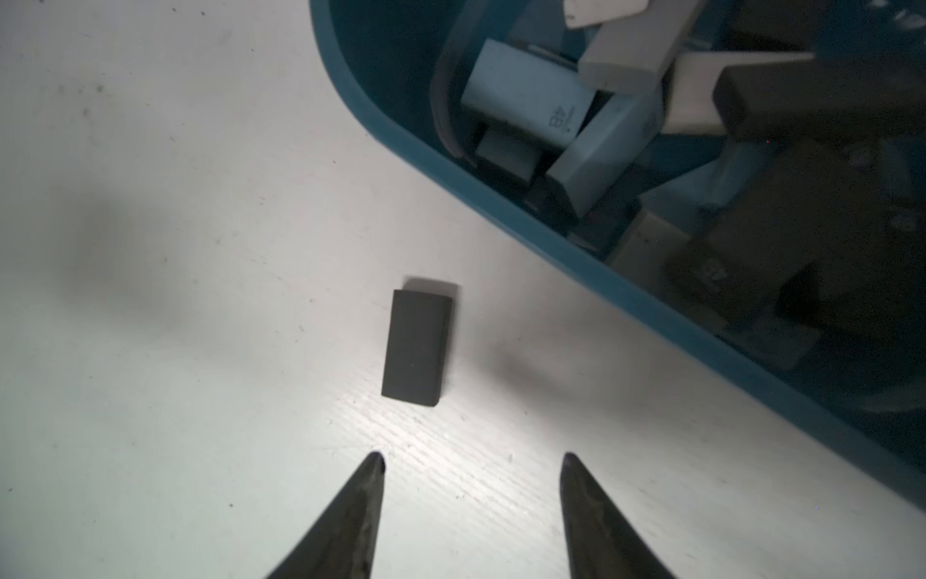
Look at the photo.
**Question:** my fingertips and the eraser near (416, 349): how far apart?
(A) 6 inches
(B) 4 inches
(C) 2 inches
**Answer:** (C)

**Question:** How far is the storage box near (701, 336) from my fingertips?
(A) 10 inches
(B) 19 inches
(C) 3 inches
(D) 5 inches
**Answer:** (C)

